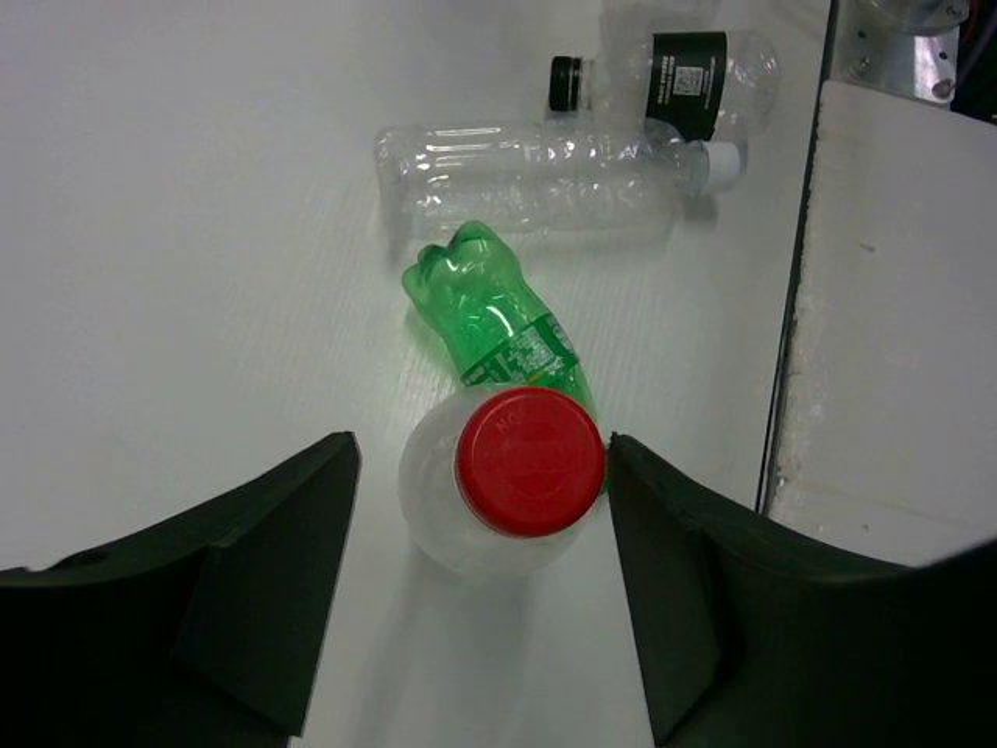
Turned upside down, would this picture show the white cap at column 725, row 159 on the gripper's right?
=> no
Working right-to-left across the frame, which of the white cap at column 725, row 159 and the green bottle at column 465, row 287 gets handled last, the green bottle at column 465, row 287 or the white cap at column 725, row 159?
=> the green bottle
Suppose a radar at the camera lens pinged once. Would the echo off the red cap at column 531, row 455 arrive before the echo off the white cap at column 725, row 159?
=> yes
